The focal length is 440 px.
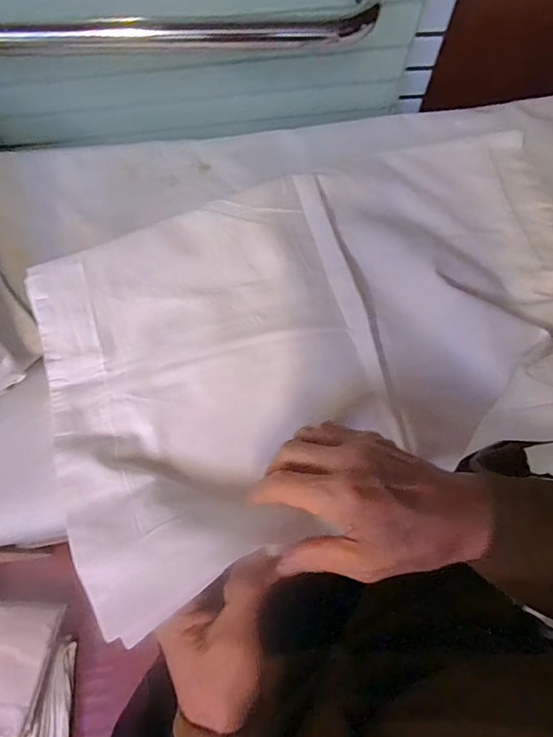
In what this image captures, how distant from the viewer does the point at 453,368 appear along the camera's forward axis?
1.268 feet

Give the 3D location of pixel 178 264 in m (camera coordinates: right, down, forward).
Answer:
(-0.088, -0.093, 0.399)

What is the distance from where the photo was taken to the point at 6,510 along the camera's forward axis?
33.3 centimetres

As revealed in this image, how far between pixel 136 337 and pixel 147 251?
8.1 cm

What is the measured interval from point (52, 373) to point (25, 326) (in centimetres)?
5.2

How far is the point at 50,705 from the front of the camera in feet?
2.56

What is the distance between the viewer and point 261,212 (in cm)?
43.2

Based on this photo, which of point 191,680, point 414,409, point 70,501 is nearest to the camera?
point 191,680

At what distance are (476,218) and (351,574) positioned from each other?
14.86 inches

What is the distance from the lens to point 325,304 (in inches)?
16.17

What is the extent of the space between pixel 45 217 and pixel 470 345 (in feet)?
1.34

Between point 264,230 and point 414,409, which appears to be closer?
point 414,409

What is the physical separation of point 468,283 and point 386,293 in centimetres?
7.6

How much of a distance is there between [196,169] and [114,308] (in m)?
0.19

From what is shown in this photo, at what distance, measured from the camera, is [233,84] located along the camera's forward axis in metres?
0.53

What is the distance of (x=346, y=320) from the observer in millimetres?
402

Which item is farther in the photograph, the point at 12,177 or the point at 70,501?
the point at 12,177

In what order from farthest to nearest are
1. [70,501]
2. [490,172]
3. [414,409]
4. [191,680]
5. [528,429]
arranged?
[490,172] > [414,409] > [528,429] > [70,501] > [191,680]

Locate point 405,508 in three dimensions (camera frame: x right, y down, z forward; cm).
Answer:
(7.0, 7.7, 23.9)

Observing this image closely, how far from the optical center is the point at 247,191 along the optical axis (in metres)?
0.45

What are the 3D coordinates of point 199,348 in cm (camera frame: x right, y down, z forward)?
(-6.6, -1.6, 37.9)

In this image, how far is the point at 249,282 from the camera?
1.338 ft

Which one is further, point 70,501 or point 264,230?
point 264,230
